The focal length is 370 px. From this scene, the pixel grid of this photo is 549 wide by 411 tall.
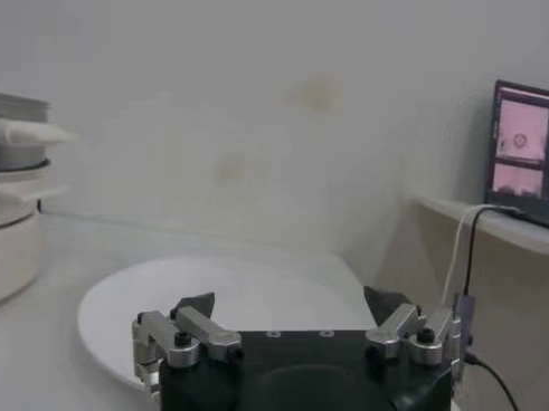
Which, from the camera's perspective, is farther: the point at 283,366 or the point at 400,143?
the point at 400,143

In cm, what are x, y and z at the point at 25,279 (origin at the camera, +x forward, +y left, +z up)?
(42.6, 28.9, -8.6)

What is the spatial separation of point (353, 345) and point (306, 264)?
54.4 cm

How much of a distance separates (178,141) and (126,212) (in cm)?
17.6

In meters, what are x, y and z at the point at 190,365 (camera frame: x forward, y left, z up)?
(0.142, 0.032, -0.062)

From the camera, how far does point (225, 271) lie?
54.9 cm

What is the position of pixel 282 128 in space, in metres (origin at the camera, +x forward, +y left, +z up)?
(0.736, -0.015, 0.151)

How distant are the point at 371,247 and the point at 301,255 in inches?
6.65

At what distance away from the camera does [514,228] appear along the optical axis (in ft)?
1.728

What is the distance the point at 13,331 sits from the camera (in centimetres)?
36.1

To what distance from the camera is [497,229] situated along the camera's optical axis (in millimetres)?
527

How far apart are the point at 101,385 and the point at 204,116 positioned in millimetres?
521

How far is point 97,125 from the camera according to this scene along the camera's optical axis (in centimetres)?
70.5

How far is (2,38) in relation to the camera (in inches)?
26.63

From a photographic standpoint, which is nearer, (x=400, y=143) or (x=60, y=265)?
(x=60, y=265)

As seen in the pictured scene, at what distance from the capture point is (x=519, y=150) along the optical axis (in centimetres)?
73.5

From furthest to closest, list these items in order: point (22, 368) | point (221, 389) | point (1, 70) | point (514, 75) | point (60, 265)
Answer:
point (514, 75) > point (1, 70) > point (60, 265) > point (22, 368) > point (221, 389)

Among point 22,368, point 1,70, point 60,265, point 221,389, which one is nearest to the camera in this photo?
point 221,389

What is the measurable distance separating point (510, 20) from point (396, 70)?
255 mm

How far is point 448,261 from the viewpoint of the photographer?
82.2 cm

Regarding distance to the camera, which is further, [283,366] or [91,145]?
[91,145]

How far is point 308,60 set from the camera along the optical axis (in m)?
0.717

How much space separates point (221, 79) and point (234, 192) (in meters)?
0.218
